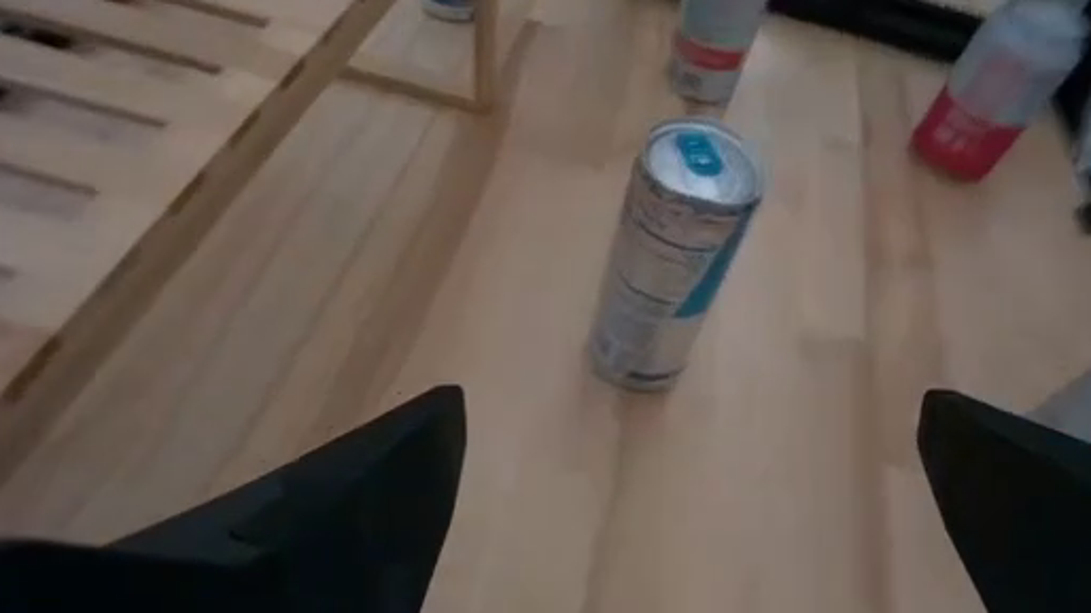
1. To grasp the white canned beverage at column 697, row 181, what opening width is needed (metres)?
0.048 m
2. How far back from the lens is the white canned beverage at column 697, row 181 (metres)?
0.258 m
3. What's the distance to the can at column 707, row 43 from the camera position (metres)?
0.476 m
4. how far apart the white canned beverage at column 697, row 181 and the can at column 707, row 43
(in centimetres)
25.9 cm
